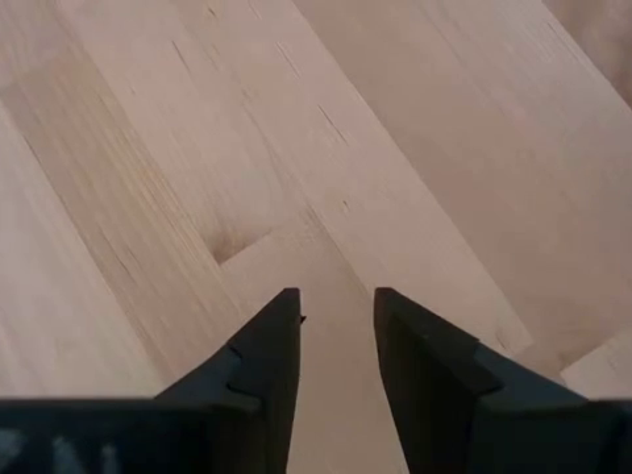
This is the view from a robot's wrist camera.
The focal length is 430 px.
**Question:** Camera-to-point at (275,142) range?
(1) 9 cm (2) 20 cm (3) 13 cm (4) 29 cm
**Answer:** (2) 20 cm

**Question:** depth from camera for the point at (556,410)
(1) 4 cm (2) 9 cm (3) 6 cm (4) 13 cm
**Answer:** (1) 4 cm

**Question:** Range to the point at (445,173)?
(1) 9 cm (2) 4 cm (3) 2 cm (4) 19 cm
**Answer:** (4) 19 cm

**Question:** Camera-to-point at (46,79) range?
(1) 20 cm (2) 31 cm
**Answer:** (1) 20 cm

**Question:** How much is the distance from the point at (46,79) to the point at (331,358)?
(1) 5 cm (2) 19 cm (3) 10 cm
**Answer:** (2) 19 cm

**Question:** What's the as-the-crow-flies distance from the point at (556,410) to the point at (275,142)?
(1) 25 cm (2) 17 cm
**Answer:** (2) 17 cm

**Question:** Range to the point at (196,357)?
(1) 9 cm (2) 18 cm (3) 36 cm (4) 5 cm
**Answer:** (2) 18 cm

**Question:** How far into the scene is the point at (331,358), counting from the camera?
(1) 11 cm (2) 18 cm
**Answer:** (2) 18 cm

